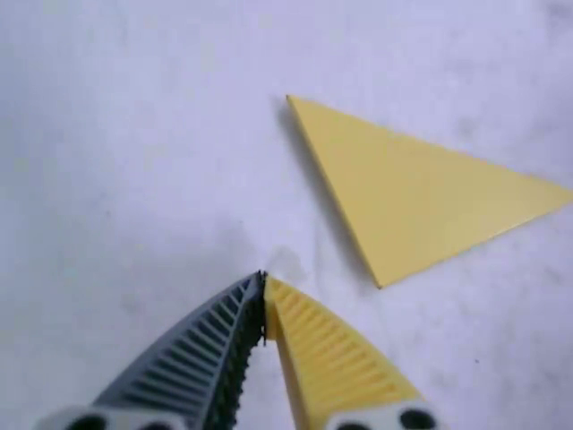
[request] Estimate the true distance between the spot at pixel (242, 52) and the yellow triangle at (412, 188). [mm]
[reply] It comes to 73 millimeters.
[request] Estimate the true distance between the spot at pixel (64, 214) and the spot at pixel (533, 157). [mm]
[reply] It comes to 161 millimeters.
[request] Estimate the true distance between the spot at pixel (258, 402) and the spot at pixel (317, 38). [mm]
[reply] It comes to 127 millimeters.
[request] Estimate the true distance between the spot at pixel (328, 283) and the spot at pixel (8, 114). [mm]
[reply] It comes to 127 millimeters.
